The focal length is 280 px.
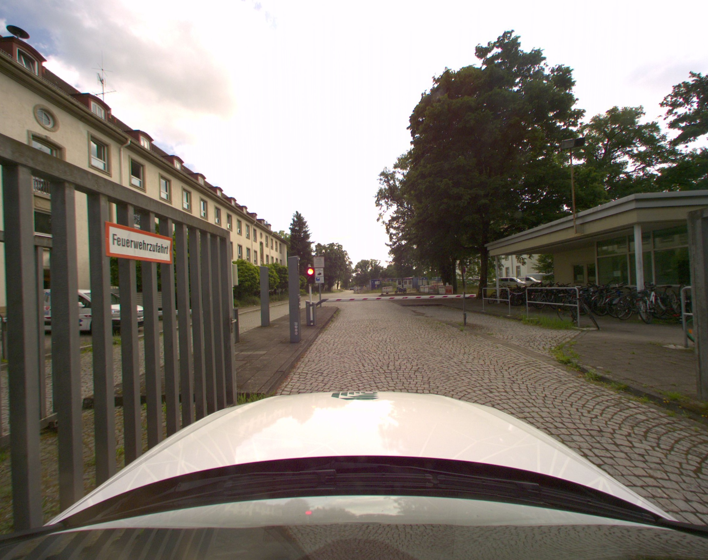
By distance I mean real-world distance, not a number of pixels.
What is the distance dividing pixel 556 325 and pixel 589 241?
7.18m

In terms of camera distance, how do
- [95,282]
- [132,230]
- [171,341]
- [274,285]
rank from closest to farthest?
[95,282]
[132,230]
[171,341]
[274,285]

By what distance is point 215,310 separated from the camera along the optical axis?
2.99m

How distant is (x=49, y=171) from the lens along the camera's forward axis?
54.9 inches

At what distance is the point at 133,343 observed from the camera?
1.90 meters

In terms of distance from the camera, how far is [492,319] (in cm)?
1138

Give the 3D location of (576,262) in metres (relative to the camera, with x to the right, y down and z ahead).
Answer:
(12.73, -0.96, 16.30)

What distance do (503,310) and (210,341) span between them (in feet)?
43.9

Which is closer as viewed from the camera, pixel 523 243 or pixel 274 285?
pixel 523 243

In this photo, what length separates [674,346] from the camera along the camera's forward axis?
17.8 feet

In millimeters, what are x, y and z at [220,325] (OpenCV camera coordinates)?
(-1486, 502, 3089)

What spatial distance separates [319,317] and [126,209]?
11125 mm

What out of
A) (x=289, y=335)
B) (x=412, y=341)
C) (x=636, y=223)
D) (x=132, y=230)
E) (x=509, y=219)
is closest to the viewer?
(x=132, y=230)

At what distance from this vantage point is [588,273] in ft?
50.8

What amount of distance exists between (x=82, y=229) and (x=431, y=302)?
869 inches

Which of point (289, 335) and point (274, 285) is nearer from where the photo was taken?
point (289, 335)

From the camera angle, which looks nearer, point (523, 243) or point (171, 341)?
point (171, 341)

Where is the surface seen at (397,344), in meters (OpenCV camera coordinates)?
(1.09, 1.60, 7.01)

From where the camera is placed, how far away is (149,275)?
2.09 meters

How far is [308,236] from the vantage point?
61.0m

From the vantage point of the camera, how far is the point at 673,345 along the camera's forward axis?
553cm

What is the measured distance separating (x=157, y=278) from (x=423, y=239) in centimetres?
2173

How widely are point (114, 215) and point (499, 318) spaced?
12.4 metres
